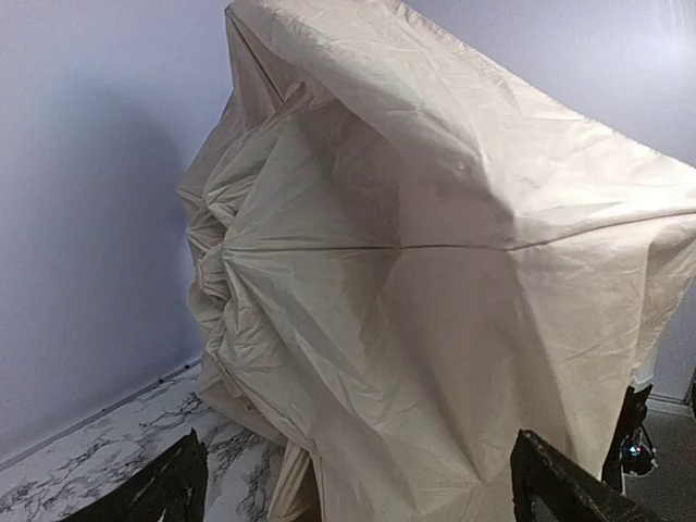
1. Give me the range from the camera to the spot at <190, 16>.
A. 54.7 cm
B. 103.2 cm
A
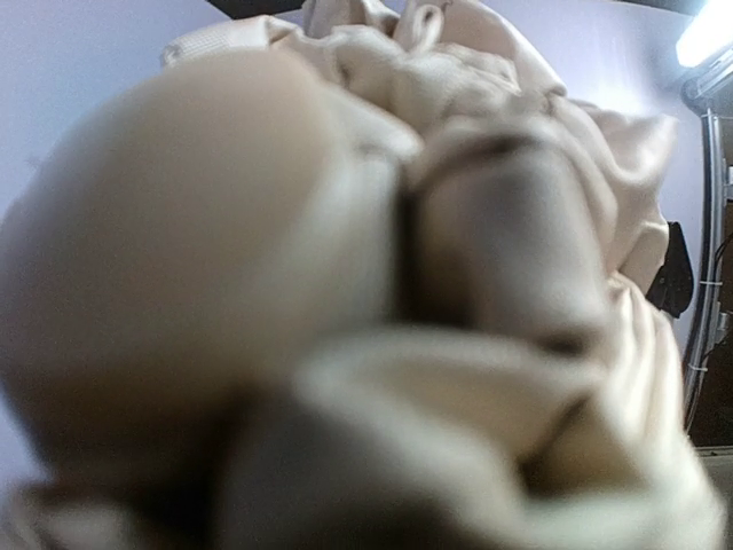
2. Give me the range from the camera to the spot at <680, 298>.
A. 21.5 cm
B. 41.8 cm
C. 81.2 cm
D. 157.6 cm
B
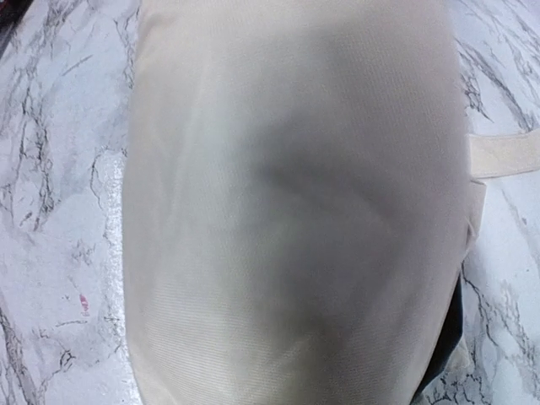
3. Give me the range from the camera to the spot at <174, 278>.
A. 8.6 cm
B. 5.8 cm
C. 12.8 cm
C
